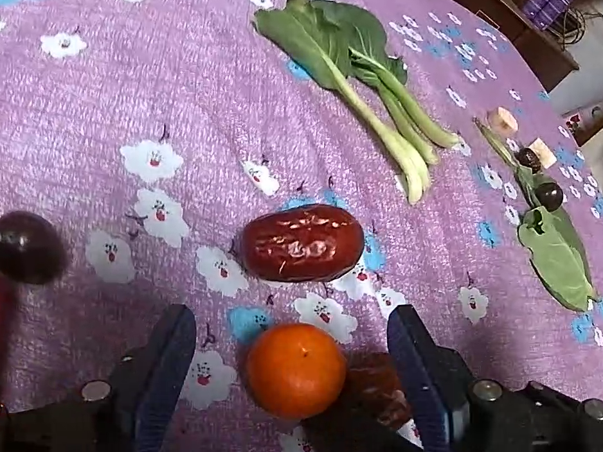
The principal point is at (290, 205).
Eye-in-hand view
> in camera coordinates (x right, y forward, z up), what is the position of the red date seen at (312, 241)? use inches.
(0.3, 5.8, -0.5)
